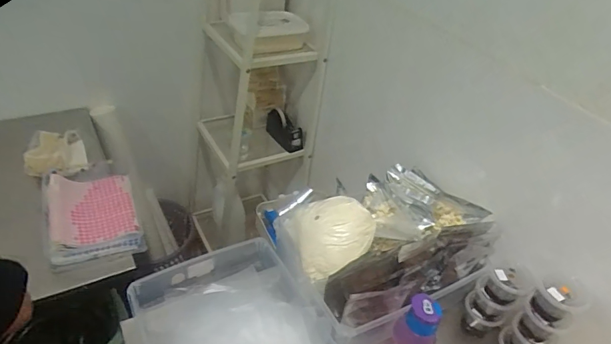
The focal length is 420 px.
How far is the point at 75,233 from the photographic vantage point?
860mm

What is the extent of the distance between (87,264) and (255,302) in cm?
33.8

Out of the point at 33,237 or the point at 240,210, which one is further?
the point at 240,210

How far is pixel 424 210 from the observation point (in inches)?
33.18

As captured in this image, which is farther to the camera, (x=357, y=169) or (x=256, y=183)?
(x=256, y=183)

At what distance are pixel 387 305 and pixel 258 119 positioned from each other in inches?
32.37

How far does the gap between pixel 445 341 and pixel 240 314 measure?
1.513 feet

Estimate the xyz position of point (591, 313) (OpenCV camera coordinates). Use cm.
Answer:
(44.4, 21.9, 65.0)

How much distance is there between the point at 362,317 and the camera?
71.2 cm

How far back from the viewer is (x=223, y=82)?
50.99 inches

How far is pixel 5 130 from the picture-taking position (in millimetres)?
1013

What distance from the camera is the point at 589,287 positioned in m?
0.657

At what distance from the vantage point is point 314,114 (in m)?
1.372

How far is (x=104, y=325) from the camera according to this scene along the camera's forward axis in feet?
4.617

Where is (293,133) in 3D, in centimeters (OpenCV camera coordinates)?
(-3.6, -12.1, 129.6)

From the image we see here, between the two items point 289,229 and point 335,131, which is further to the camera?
point 335,131

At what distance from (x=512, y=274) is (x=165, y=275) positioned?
2.091 ft

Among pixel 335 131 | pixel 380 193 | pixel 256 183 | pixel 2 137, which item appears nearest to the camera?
pixel 380 193

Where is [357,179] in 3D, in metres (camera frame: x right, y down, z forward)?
(0.182, 0.027, 1.461)

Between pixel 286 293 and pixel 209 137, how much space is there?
26.74 inches

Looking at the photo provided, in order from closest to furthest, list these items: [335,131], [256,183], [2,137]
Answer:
1. [2,137]
2. [335,131]
3. [256,183]

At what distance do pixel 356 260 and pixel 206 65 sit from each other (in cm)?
79.6

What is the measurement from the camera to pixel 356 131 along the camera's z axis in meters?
1.372
